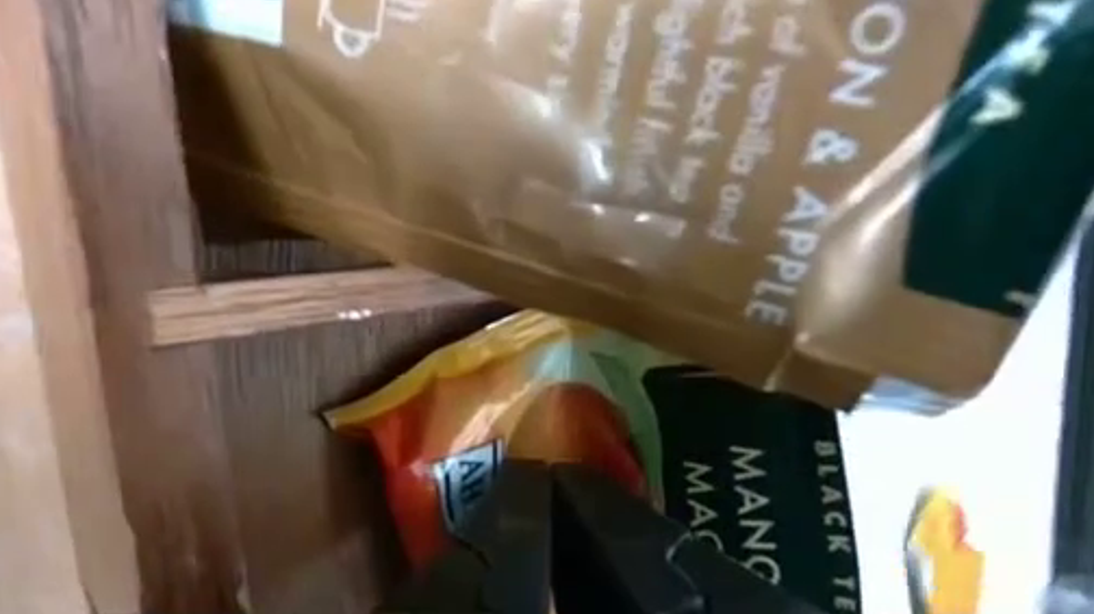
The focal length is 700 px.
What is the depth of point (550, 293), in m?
0.084
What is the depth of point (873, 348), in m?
0.073
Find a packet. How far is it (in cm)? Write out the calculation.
Position in the image: (548, 391)
Endpoints: (331, 424), (845, 482)
Apparent size = sqrt((845 - 331)**2 + (482 - 424)**2) = 517 px
True size ~ 8.7 cm
Depth = focal length * true size / apparent size = 700 * 8.7 / 517 = 11.8 cm
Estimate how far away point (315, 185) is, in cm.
8.8
